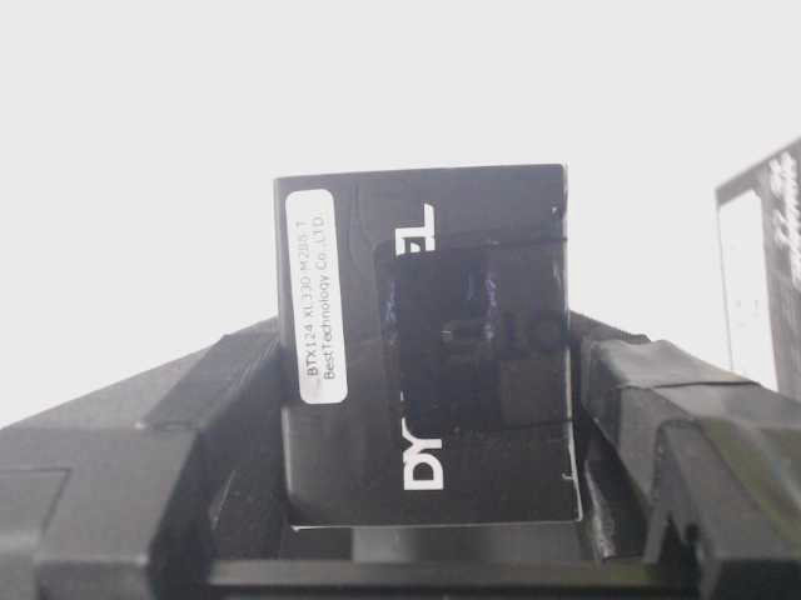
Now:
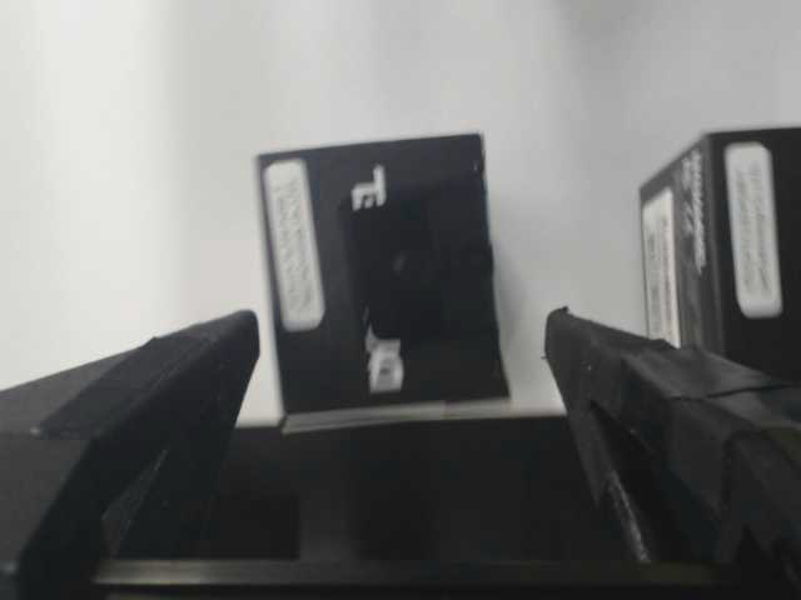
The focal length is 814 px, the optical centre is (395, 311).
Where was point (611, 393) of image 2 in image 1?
on the gripper
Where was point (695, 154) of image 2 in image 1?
[786, 158]
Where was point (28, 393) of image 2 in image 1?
on the gripper
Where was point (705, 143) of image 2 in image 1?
[797, 148]
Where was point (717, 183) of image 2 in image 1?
out of view
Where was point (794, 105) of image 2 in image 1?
out of view
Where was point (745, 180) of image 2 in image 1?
out of view
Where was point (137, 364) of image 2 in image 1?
on the gripper
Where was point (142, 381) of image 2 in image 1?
on the gripper
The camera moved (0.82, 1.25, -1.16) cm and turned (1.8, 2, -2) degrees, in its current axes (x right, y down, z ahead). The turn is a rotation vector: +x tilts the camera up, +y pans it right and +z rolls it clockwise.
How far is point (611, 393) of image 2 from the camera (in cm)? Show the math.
In image 1: it moves with the camera, so can't triangulate
Depth by eye ≈ 13.5 cm
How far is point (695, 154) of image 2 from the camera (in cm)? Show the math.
In image 1: (786, 158)
Lens distortion: small
Corrected for the turn = (786, 158) rotated by (-1.8, -2, 2) degrees = (754, 199)
Shift in x = 754 − 695 = 59 px
Pixels from centre = 754 − 395 = 359 px
Depth = (focal length × move right − pixels from centre × move ahead) / shift = (814 × 0.82 − 359 × (-1.16)) / 59 = (667.48 − (-416.44)) / 59 = 1083.92 / 59 = 18.4 cm
